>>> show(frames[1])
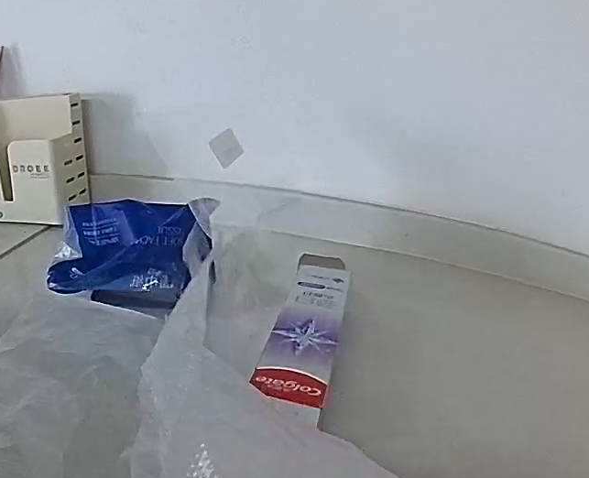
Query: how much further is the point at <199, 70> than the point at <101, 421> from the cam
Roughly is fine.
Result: About 0.35m
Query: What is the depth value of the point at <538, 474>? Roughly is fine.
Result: About 0.34m
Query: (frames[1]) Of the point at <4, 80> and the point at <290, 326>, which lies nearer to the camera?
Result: The point at <290, 326>
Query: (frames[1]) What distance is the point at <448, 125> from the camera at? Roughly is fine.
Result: About 0.64m
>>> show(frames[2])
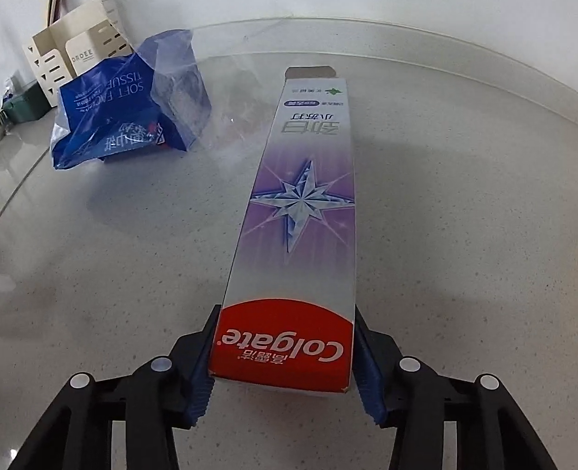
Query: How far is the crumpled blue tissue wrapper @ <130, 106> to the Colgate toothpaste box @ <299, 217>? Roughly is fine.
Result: About 0.16m
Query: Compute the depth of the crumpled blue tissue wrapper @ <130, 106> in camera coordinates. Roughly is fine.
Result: About 0.17m
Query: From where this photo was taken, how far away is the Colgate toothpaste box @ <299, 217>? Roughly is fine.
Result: About 0.12m
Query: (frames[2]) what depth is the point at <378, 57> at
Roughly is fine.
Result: About 0.32m
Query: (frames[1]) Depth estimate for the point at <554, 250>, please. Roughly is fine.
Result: About 0.64m
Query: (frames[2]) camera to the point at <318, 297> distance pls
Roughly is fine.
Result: About 0.10m
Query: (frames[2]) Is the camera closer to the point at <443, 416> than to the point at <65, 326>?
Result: Yes
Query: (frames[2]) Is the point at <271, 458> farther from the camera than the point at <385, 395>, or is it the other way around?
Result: The point at <271, 458>
